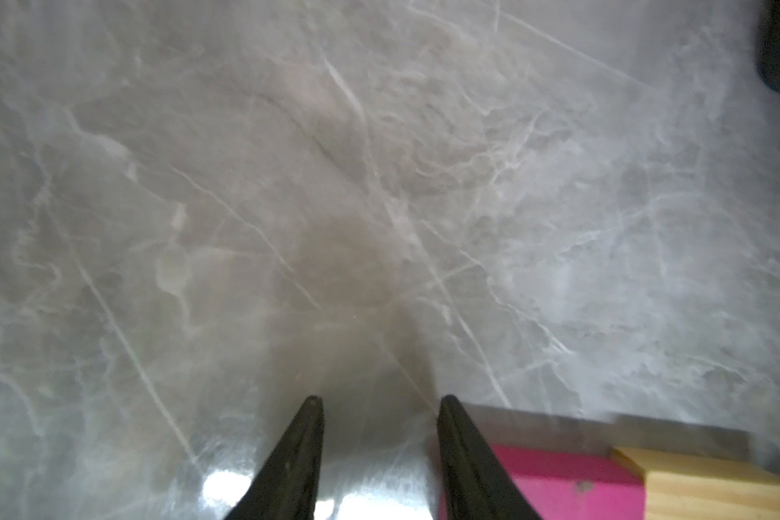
fingertip move to the magenta block at column 561, row 484 ... right by 2 inches / down by 1 inch / back by 0 inches
